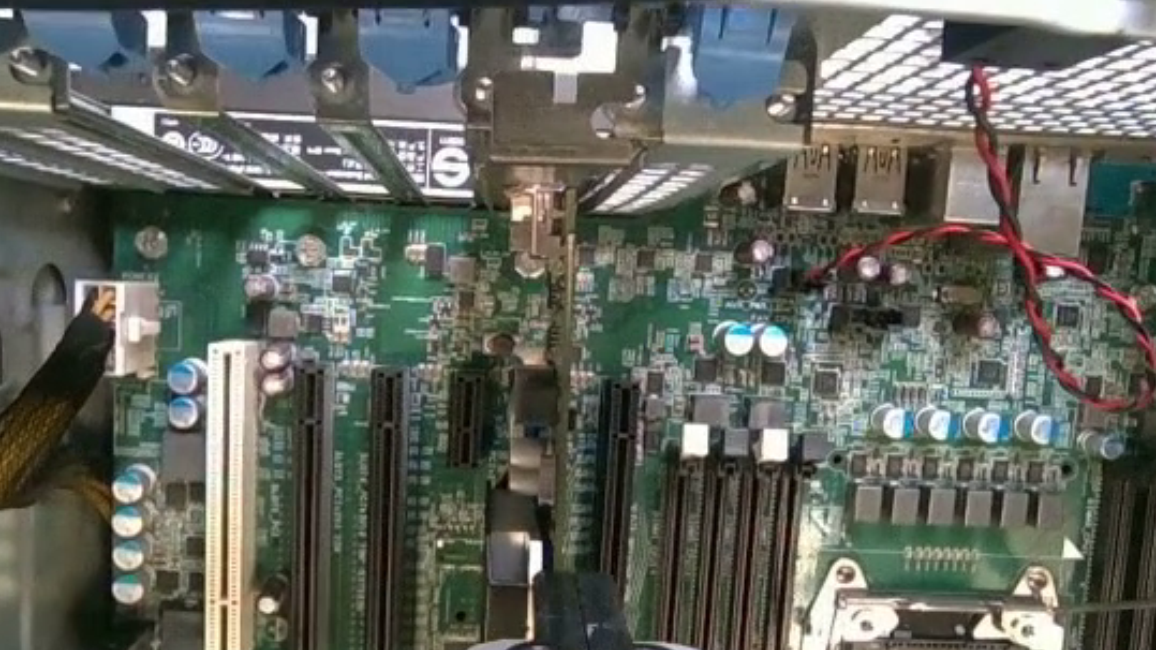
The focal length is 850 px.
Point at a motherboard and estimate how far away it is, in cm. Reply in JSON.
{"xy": [841, 470], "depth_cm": 23.3}
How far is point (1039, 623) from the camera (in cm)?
23.4
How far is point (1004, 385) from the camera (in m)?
0.232
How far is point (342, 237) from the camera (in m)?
0.224
